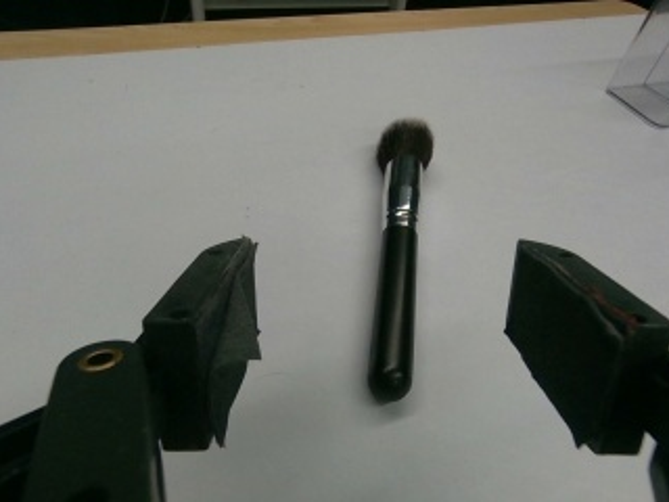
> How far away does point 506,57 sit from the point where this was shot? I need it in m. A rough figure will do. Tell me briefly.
Point 506,57 lies at roughly 0.39 m from the camera.
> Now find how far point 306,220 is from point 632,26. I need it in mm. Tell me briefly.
Point 632,26 and point 306,220 are 471 mm apart.
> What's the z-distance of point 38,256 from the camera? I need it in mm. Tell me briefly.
From where the picture was taken, point 38,256 is about 198 mm away.
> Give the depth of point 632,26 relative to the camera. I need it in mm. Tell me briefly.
Point 632,26 appears at a camera distance of 477 mm.
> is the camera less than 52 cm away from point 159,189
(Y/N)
Y
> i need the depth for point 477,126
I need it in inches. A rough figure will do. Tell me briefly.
Looking through the camera, point 477,126 is about 12 in away.
